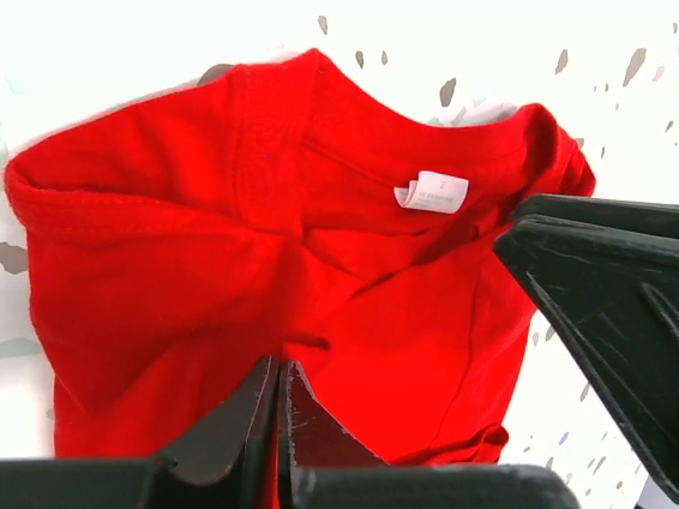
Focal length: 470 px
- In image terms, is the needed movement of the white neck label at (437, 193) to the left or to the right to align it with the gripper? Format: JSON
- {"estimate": "left"}
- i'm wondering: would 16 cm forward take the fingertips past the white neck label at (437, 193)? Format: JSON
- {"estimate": true}
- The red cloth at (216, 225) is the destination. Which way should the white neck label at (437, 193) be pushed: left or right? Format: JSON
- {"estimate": "left"}
